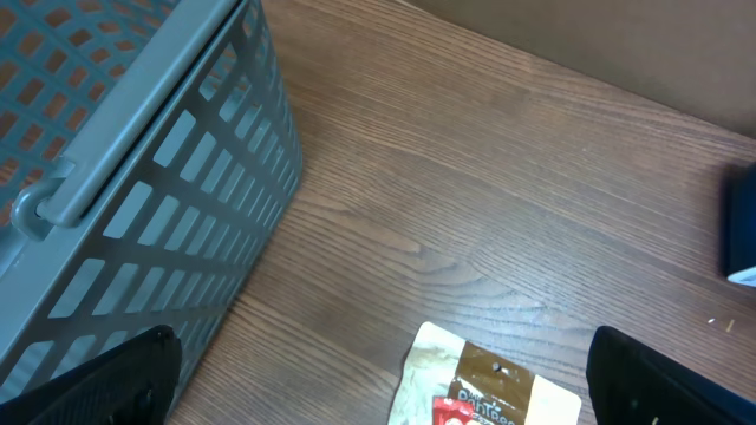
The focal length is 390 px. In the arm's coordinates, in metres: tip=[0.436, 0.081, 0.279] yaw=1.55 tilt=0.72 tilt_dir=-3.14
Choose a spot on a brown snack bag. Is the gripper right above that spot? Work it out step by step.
Brown snack bag: pixel (455, 371)
Where the gripper would land: (383, 326)
Gap right in the image: about 0.065 m
Gap up in the image: about -0.039 m
Image right, in the arm's axes = (cos(yaw), sin(yaw)) = (cos(1.55), sin(1.55)) = (0.021, 1.000)
Image up, in the arm's axes = (-sin(yaw), cos(yaw)) = (-1.000, 0.021)
Move = gap right * image right + gap up * image up = 0.065 * (0.021, 1.000) + (-0.039) * (-1.000, 0.021) = (0.040, 0.064) m
Target = tip + move = (0.436, 0.081) + (0.040, 0.064) = (0.476, 0.145) m
Distance to move = sqrt(0.040^2 + 0.064^2) = 0.075 m
Lined up (within 0.02 m)? 0.075 >= 0.02, so no
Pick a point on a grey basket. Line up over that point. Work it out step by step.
Grey basket: pixel (145, 218)
Where the gripper would land: (383, 326)
Gap right in the image: about -0.114 m
Gap up in the image: about 0.053 m
Image right, in the arm's axes = (cos(yaw), sin(yaw)) = (cos(1.55), sin(1.55)) = (0.021, 1.000)
Image up, in the arm's axes = (-sin(yaw), cos(yaw)) = (-1.000, 0.021)
Move = gap right * image right + gap up * image up = -0.114 * (0.021, 1.000) + 0.053 * (-1.000, 0.021) = (-0.055, -0.113) m
Target = tip + move = (0.436, 0.081) + (-0.055, -0.113) = (0.381, -0.032) m
Distance to move = sqrt((-0.055)^2 + (-0.113)^2) = 0.126 m
Lined up to begin with (within 0.02 m)? 0.126 >= 0.02, so no
